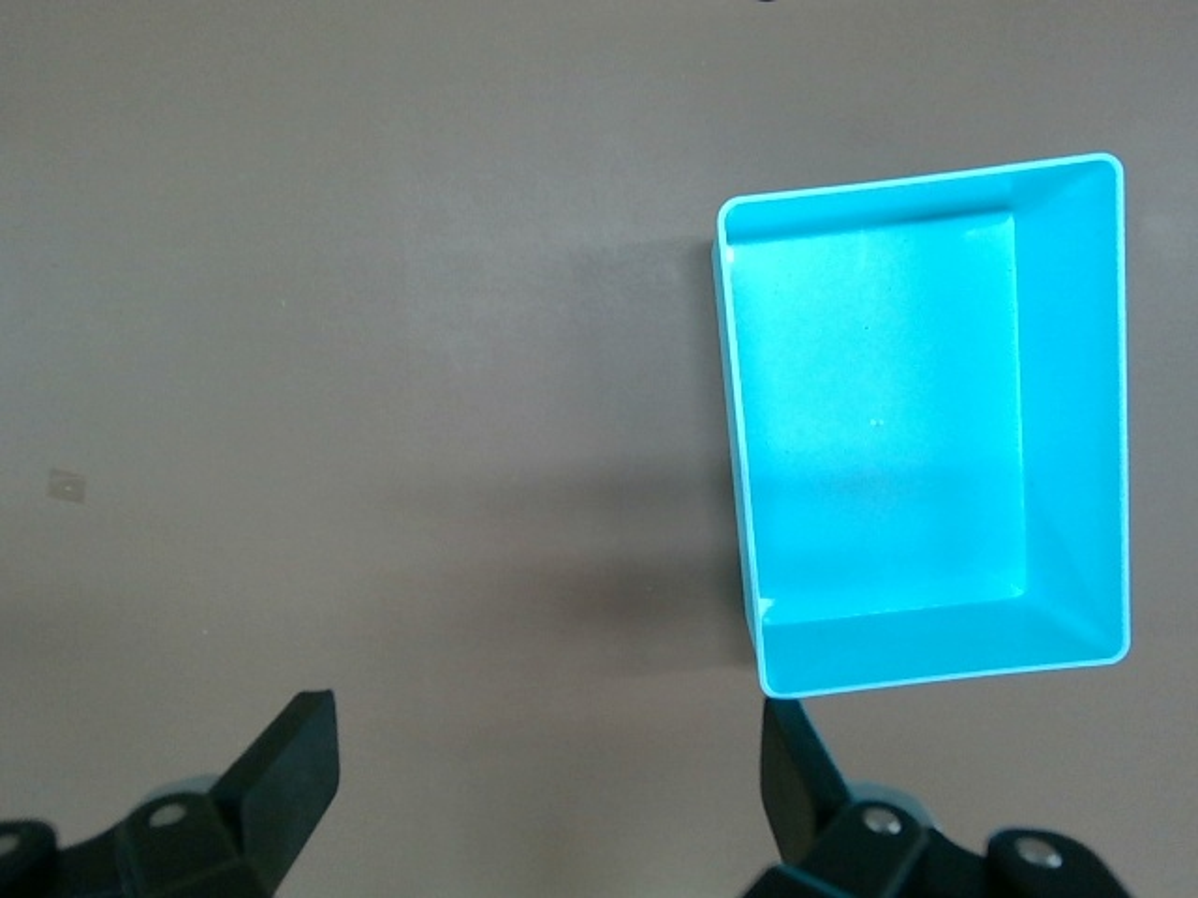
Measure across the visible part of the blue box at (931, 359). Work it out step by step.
Physical size ≈ 31.8 cm
Opposite edges: (914, 179), (961, 676)
Apparent size = sqrt((961 - 914)^2 + (676 - 179)^2) = 499 px
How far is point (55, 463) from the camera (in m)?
0.555
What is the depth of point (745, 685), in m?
0.573
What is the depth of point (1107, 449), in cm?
45.7
